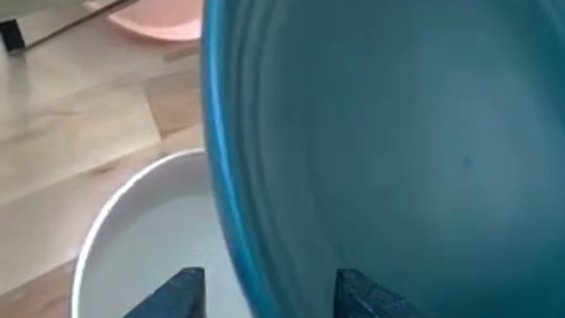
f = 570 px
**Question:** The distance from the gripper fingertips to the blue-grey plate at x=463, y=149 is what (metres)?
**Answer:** 0.090 m

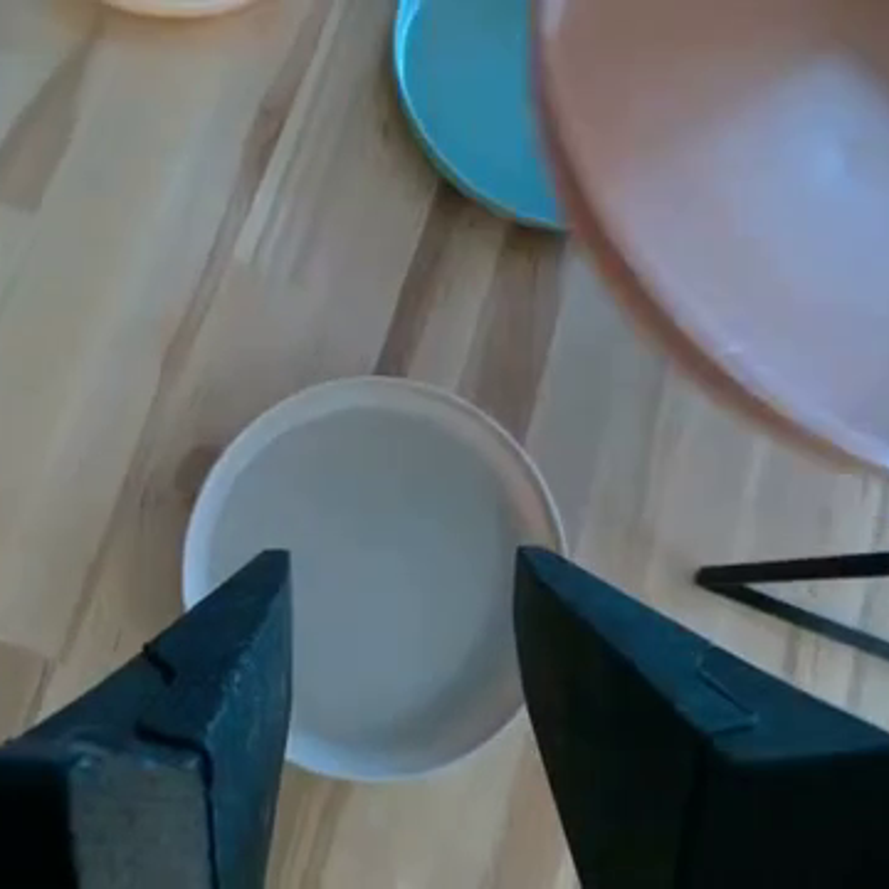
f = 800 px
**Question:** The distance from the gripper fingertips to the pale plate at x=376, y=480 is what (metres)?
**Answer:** 0.291 m

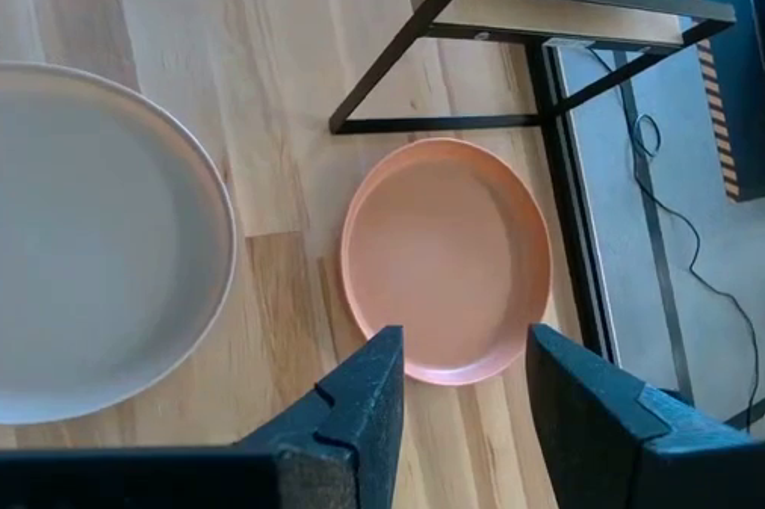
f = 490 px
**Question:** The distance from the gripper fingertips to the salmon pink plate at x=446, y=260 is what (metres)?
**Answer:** 0.282 m

